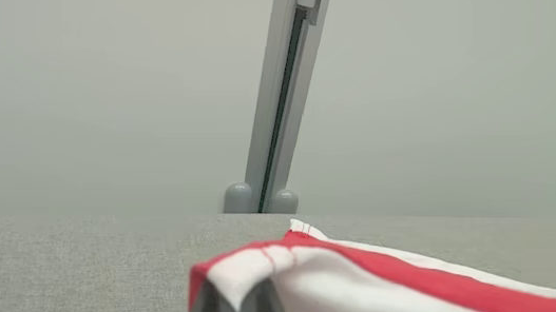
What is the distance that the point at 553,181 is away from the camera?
0.88 m

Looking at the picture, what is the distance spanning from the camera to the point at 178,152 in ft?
2.35

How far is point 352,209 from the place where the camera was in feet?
2.63

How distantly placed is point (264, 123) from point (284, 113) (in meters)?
0.03

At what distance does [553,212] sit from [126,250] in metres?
0.81

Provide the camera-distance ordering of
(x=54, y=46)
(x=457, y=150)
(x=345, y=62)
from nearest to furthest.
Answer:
(x=54, y=46) < (x=345, y=62) < (x=457, y=150)

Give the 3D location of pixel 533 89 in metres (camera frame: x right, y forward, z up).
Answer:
(0.370, 0.791, 0.094)

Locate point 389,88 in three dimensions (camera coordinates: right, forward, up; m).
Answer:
(0.152, 0.738, 0.089)

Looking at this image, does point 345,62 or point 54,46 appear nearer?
point 54,46

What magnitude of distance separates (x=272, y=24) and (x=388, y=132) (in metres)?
0.23

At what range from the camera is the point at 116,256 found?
1.144 ft

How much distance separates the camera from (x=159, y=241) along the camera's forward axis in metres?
0.38

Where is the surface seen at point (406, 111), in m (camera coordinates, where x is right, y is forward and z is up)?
(0.181, 0.760, 0.060)

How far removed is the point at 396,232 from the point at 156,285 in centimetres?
22.3

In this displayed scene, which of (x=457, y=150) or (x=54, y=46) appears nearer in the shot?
(x=54, y=46)

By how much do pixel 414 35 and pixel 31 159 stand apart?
52.4 centimetres

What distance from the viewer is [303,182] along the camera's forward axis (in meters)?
0.78

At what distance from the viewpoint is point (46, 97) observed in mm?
641

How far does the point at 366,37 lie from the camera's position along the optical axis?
700 millimetres

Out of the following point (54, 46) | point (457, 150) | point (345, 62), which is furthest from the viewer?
point (457, 150)

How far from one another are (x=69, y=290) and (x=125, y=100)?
401 mm

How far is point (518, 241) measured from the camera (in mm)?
476
